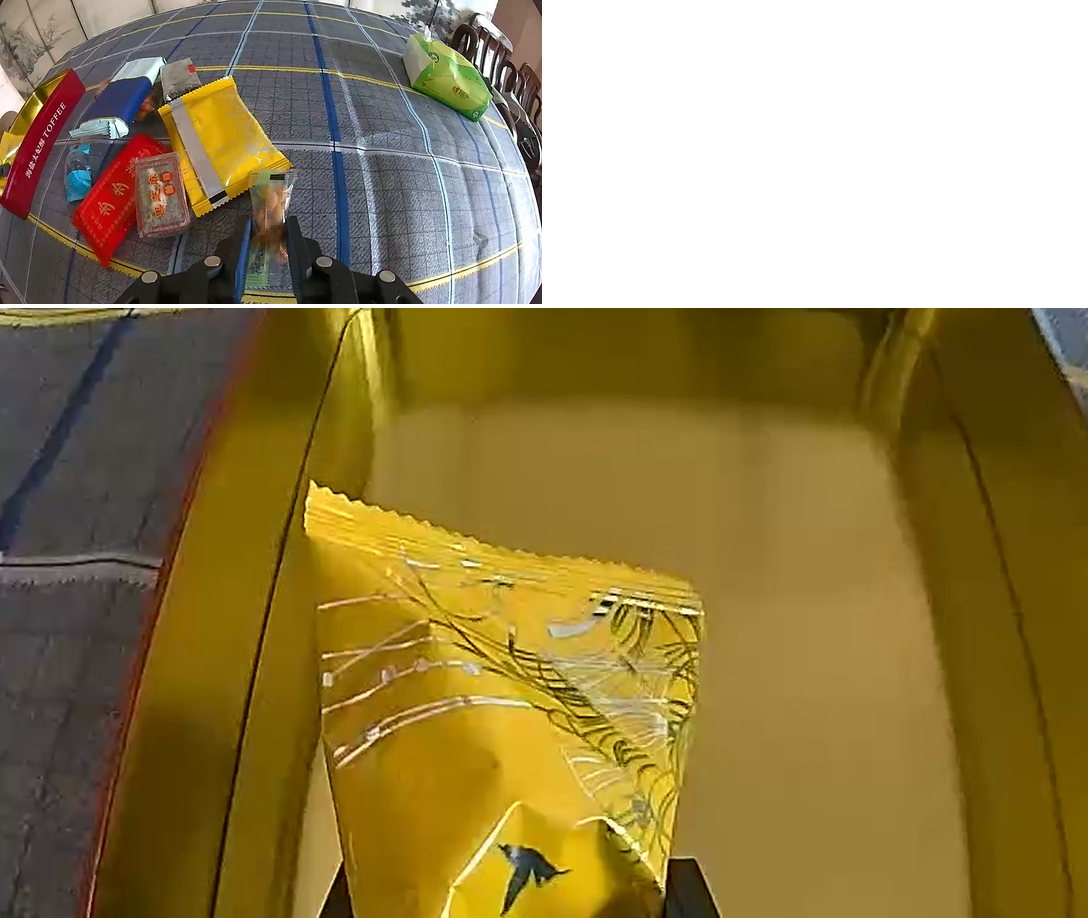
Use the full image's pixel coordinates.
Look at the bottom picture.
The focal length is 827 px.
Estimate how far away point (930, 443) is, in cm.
19.5
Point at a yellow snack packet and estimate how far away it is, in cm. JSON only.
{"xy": [513, 725], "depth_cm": 9.7}
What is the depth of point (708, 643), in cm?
17.1
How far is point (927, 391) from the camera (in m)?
0.203
